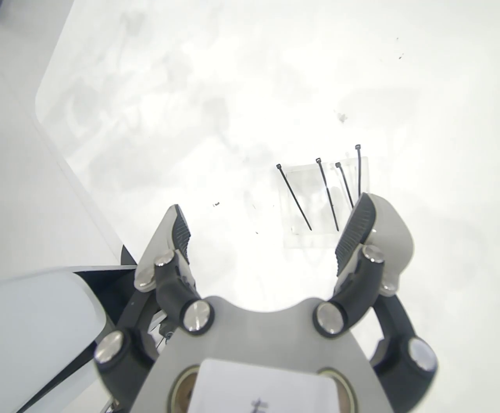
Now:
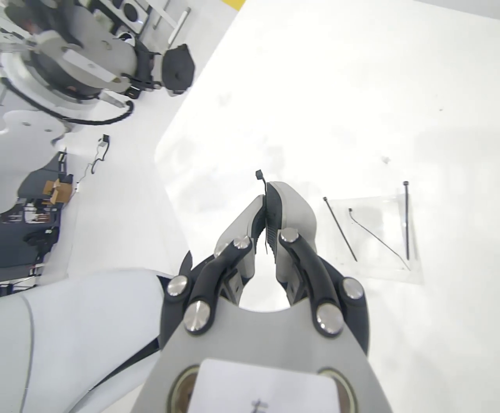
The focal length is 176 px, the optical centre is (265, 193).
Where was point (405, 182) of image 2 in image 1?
[357, 145]
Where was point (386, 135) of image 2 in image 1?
[344, 88]
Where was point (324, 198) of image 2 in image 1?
[278, 165]
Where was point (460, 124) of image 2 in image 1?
[418, 75]
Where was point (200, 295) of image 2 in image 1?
on the gripper
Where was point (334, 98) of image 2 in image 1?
[286, 32]
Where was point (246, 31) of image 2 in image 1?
out of view
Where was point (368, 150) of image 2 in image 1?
[325, 106]
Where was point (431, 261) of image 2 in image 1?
hidden
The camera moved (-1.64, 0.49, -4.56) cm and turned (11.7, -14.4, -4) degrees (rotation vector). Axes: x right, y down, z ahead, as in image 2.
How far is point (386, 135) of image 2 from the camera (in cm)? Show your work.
Same point in image 1: (344, 88)
Lens distortion: small
Corrected for the turn = (344, 88) rotated by (-11.7, 14.4, 4) degrees = (400, 127)
Shift in x = 400 - 386 = 14 px
Pixels from centre = 400 - 265 = 135 px
Depth = (focal length * move right - pixels from centre * move ahead) / shift = (176 * (-1.64) - 135 * (-4.56)) / 14 = (-288.64 - (-615.6)) / 14 = 326.96 / 14 = 23.4 cm
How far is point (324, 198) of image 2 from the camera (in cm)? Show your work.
Same point in image 1: (278, 165)
Lens distortion: small
Corrected for the turn = (278, 165) rotated by (-11.7, 14.4, 4) degrees = (325, 203)
Shift in y = 203 - 198 = 5 px, too small to triangulate
Depth ~ 26.6 cm
